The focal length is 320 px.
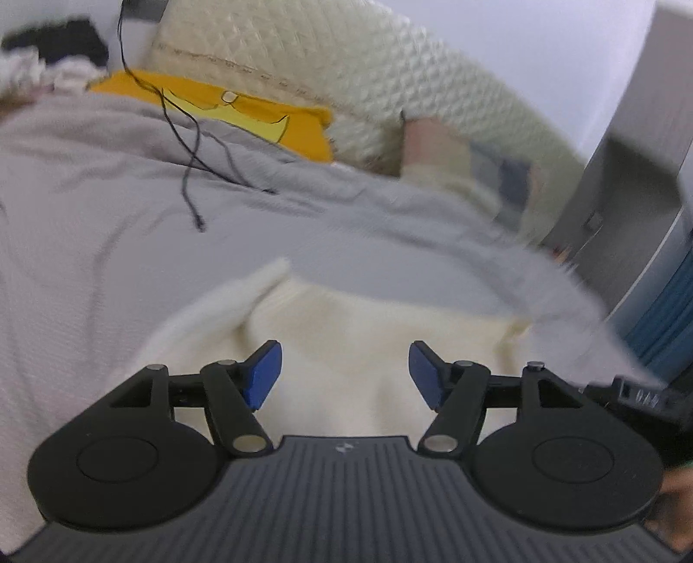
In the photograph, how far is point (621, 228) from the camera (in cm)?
132.6

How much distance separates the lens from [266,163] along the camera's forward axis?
54.5 cm

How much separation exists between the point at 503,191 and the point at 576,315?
519mm

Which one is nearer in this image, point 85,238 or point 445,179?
point 85,238

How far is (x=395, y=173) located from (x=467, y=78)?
0.445 meters

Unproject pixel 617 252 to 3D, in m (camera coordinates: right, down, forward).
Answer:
(1.532, -0.115, 1.346)

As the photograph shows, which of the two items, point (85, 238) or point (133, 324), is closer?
point (133, 324)

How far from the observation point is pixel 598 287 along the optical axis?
144.1 centimetres

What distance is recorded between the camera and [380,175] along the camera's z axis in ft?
3.516

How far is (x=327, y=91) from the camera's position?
88.1 centimetres

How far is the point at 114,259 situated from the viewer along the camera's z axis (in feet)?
0.834

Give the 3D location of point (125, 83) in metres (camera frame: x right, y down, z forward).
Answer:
(-0.518, -0.444, 0.528)

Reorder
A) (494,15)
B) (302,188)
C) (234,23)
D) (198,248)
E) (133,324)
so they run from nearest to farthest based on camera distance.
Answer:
(133,324)
(198,248)
(302,188)
(234,23)
(494,15)

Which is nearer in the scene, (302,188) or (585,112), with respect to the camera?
(302,188)

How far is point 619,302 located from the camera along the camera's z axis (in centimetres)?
131.6

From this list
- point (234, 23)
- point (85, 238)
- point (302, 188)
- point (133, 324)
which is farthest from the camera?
point (234, 23)

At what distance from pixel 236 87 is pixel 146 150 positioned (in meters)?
0.520

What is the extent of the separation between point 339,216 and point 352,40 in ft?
2.180

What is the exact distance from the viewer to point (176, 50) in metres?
0.690

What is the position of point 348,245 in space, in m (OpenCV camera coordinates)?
(0.003, -0.042, 0.490)

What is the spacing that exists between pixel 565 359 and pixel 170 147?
2.656 feet

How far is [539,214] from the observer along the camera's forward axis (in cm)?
129.1

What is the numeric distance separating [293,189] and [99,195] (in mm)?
332
